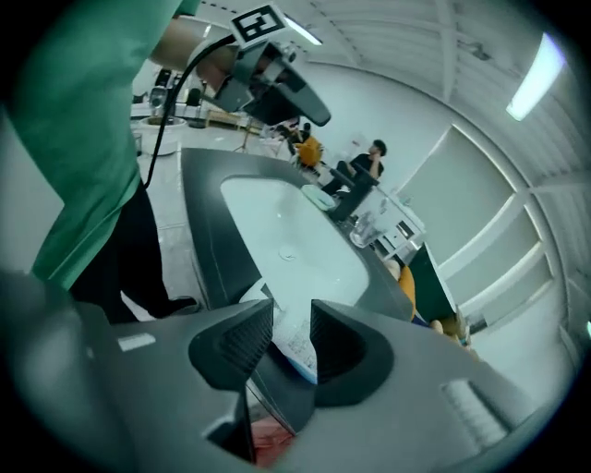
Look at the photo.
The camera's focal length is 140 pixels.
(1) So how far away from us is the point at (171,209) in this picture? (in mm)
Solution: 992
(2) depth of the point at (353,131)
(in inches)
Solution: 92.6
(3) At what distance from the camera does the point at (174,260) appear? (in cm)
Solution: 78.2
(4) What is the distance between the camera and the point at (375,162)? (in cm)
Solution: 174.1
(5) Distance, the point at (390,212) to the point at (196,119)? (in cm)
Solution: 468.4
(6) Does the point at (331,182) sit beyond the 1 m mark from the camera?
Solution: yes
